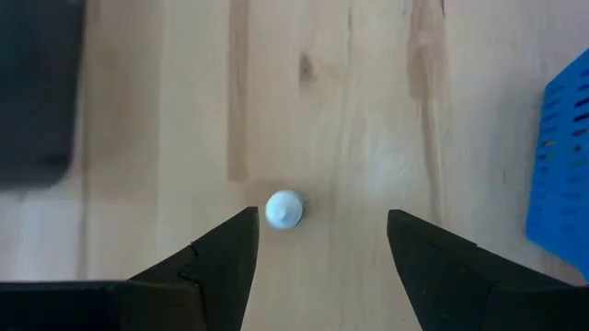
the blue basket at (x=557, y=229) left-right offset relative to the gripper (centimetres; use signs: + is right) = +11
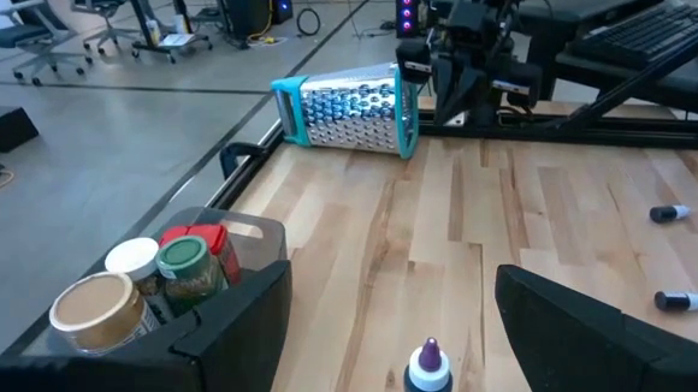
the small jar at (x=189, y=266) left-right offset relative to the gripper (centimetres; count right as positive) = -16
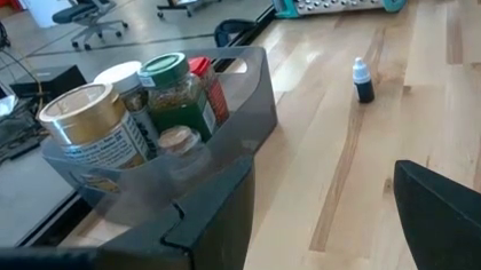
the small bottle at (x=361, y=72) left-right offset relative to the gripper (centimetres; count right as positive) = +6
